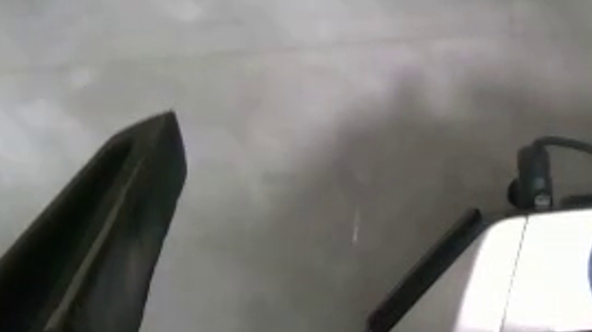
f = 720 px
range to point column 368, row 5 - 29.8 in
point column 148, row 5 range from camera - 30.4 in
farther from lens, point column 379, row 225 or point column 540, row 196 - point column 379, row 225
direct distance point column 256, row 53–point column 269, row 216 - 6.7 in
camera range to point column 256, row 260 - 30.1 in
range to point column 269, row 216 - 30.1 in
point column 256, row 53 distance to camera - 30.0 in
